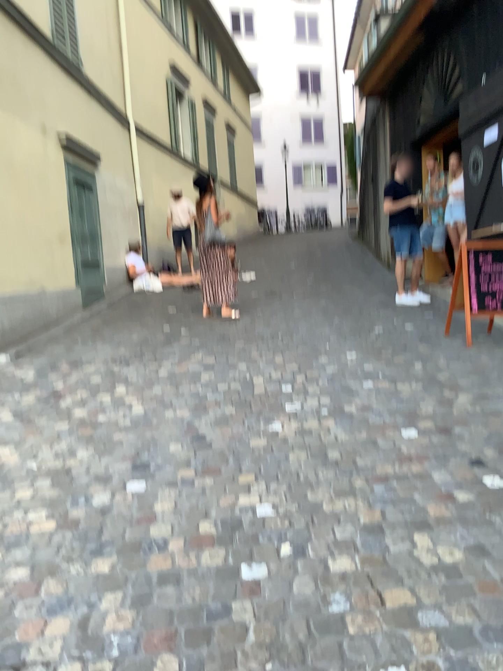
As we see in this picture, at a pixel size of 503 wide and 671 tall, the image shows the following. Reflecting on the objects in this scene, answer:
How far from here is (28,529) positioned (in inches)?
93.9

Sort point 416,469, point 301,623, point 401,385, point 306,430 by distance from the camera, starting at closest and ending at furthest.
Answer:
point 301,623 < point 416,469 < point 306,430 < point 401,385

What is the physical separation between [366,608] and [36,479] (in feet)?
5.89

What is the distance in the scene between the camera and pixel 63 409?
375 cm

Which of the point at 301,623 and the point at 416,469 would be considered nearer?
the point at 301,623

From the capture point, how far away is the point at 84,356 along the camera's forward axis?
4.61 metres

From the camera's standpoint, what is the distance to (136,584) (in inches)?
79.1

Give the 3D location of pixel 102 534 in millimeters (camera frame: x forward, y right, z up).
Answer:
(2322, -618, -861)

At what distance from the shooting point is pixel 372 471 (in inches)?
108

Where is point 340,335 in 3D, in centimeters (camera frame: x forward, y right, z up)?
(494, 80, -7)

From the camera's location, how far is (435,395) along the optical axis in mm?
3633

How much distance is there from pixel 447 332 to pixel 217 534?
324cm

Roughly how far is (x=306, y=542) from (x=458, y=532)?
60cm

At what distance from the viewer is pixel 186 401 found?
12.3ft

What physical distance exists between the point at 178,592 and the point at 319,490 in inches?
34.6

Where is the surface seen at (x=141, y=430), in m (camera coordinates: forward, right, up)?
(3.36, -0.66, -0.61)

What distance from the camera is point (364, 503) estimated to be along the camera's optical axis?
246cm

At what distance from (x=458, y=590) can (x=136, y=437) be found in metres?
1.95

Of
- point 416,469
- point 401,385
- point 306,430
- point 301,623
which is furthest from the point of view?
point 401,385

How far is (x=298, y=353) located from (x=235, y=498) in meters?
2.07

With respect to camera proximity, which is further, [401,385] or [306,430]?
[401,385]

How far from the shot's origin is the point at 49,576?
2.06m
